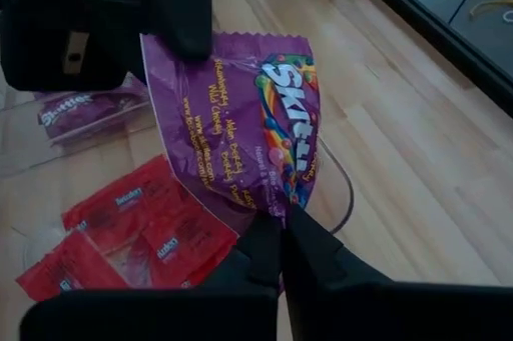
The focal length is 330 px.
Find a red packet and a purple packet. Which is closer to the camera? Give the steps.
Red packet: at (74, 269), depth ≈ 26.6 cm
Purple packet: at (234, 102), depth ≈ 10.0 cm
Comparison: 10.0 < 26.6
Answer: purple packet
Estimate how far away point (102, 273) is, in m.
0.26
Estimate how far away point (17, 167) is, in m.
0.34
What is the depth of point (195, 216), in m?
0.26
